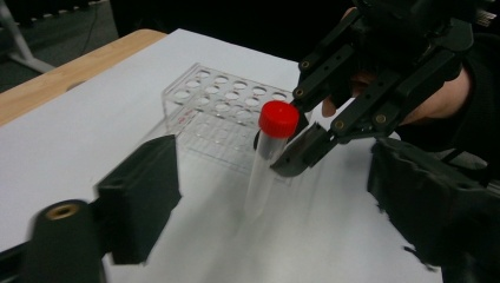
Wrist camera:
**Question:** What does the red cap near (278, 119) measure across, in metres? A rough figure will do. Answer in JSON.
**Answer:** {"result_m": 0.02}

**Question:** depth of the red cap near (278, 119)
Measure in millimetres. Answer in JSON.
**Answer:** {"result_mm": 134}

